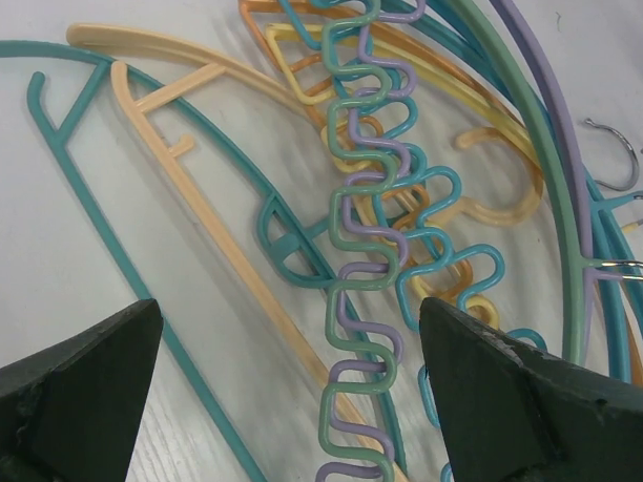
Measured from the fingertips, the metal hook at (x=626, y=186) is 28 cm away.
